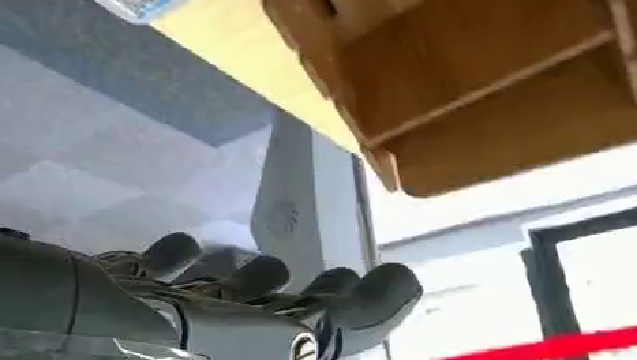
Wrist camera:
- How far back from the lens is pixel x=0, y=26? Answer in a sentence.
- Seen from the camera, pixel x=0, y=26 lies at a depth of 1.49 m.
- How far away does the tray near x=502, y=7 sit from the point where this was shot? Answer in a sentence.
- The distance between the lens and the tray near x=502, y=7 is 0.23 m.
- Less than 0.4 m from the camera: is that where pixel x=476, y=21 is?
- yes
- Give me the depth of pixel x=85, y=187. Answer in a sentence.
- From where the picture was taken, pixel x=85, y=187 is about 2.58 m away.
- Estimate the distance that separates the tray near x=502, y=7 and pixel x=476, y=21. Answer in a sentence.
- In the real scene, the tray near x=502, y=7 and pixel x=476, y=21 are separated by 0.01 m, point to point.
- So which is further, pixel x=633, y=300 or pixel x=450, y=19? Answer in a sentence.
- In terms of distance to the camera, between pixel x=633, y=300 and pixel x=450, y=19 the larger belongs to pixel x=633, y=300.
